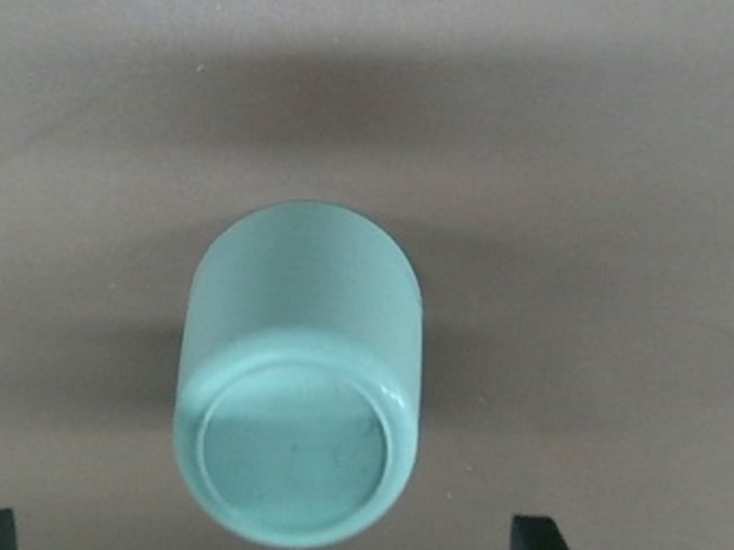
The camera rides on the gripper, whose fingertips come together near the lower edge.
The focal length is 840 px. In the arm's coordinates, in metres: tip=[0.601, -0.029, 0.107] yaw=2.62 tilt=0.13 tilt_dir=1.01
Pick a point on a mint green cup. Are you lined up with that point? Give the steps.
Mint green cup: pixel (295, 416)
Spot straight below the gripper: (280, 455)
Error right in the image ≈ 0.004 m
Error up in the image ≈ 0.009 m
Image right, in the arm's axes = (cos(yaw), sin(yaw)) = (cos(2.62), sin(2.62)) = (-0.867, 0.498)
Image up, in the arm's axes = (-sin(yaw), cos(yaw)) = (-0.498, -0.867)
Move = error right × image right + error up × image up = 0.004 × (-0.867, 0.498) + 0.009 × (-0.498, -0.867) = (-0.008, -0.006) m
New position = tip + move = (0.601, -0.029) + (-0.008, -0.006) = (0.593, -0.035) m
Distance to move = √((-0.008)² + (-0.006)²) = 0.010 m
Lined up (within 0.02 m)? 0.010 < 0.02, so yes
